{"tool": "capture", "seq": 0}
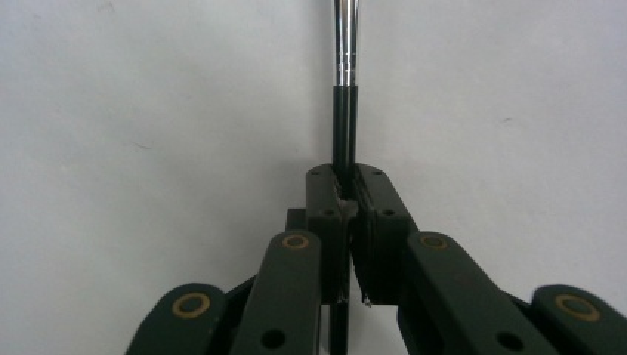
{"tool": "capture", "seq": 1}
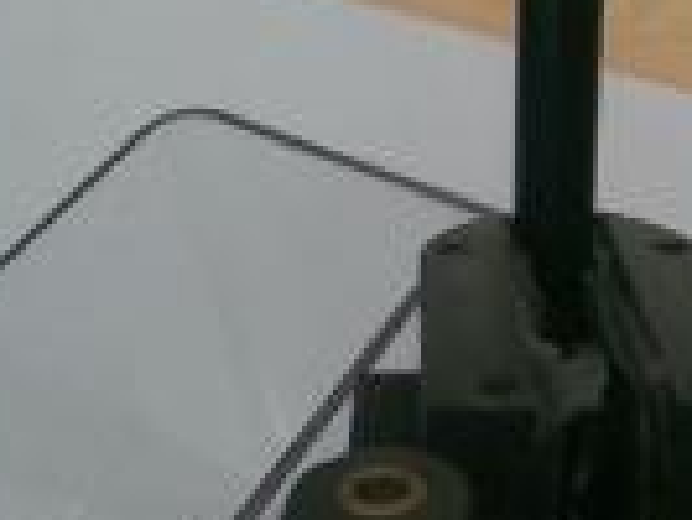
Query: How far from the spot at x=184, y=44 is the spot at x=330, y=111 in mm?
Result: 56mm
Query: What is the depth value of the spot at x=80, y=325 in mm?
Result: 144mm
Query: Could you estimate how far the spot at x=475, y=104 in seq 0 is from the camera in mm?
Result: 109mm
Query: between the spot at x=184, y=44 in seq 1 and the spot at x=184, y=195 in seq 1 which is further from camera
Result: the spot at x=184, y=44 in seq 1
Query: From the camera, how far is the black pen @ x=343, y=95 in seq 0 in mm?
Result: 90mm
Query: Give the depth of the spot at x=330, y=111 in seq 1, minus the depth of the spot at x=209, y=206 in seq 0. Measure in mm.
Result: 188mm
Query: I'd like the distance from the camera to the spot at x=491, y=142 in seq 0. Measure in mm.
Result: 111mm
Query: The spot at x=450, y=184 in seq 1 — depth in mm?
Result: 281mm
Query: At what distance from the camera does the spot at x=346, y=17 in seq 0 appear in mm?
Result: 83mm
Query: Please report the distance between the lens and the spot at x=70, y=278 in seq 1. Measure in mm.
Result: 141mm
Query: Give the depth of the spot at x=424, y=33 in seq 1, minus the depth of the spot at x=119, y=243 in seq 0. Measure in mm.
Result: 203mm
